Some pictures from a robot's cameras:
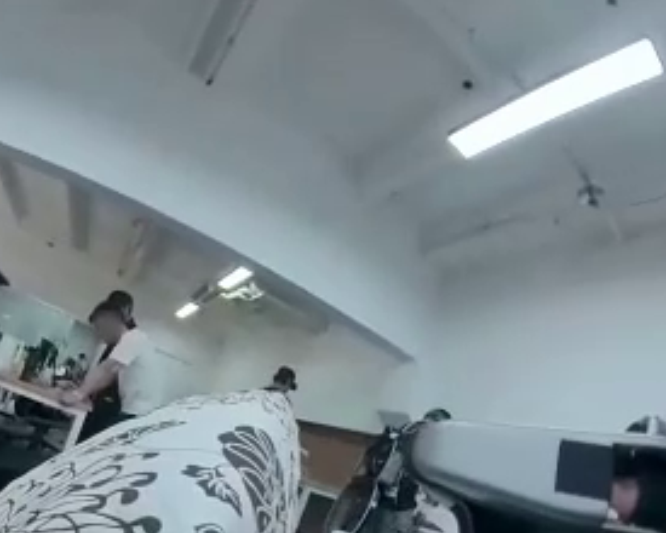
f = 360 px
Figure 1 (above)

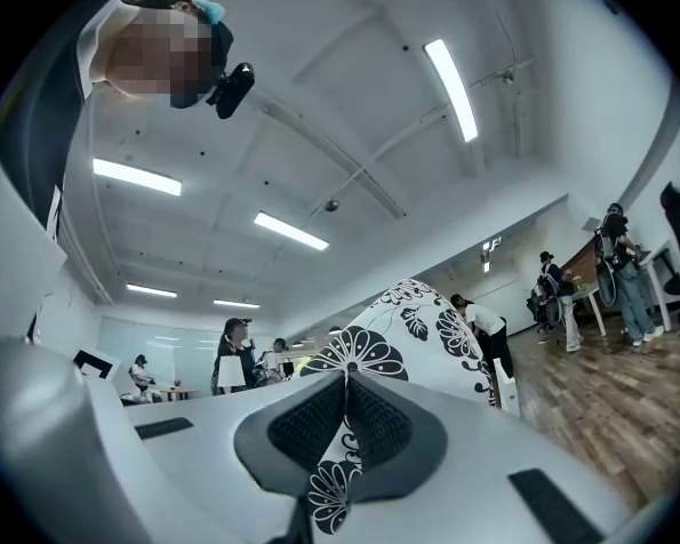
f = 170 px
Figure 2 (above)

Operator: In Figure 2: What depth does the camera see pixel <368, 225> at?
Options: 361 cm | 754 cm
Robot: 361 cm
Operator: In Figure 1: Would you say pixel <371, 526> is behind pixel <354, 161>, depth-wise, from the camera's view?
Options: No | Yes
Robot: No
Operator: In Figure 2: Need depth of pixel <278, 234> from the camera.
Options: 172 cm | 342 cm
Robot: 342 cm
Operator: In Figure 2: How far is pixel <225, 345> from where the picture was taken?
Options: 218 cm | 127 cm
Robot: 127 cm
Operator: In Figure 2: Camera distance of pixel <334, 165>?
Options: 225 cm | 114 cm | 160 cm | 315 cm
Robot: 225 cm
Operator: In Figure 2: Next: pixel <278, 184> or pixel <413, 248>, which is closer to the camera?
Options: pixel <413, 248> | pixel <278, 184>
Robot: pixel <278, 184>
